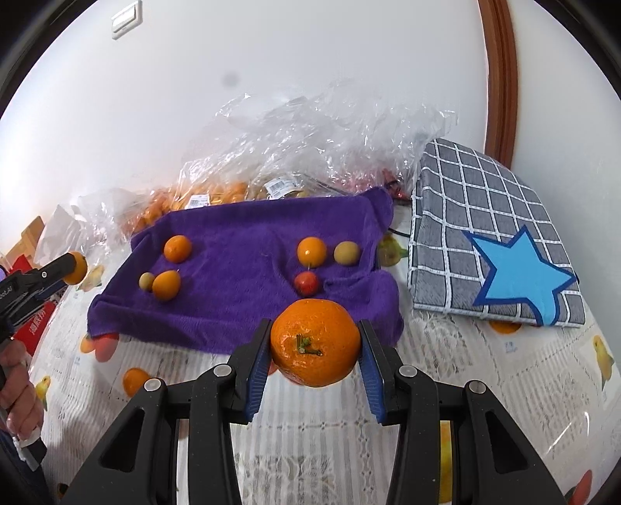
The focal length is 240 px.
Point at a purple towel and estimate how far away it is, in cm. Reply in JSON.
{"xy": [242, 265], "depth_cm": 27.8}
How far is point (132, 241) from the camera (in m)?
0.30
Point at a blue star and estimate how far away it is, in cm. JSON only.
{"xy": [520, 276], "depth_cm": 18.8}
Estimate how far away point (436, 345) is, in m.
0.18
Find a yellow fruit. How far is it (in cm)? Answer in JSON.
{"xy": [167, 284], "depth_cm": 23.3}
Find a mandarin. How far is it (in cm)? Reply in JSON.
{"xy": [313, 337], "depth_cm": 9.5}
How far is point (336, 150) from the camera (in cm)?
35.3
